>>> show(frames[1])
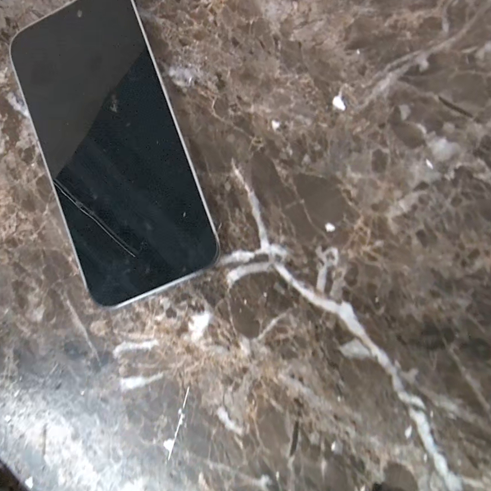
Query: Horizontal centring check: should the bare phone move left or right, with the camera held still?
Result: Right.
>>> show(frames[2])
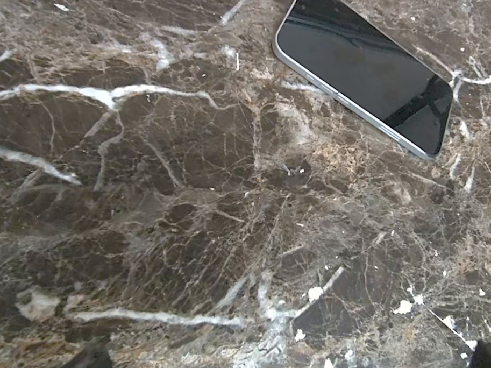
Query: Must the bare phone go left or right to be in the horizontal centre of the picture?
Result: Left.
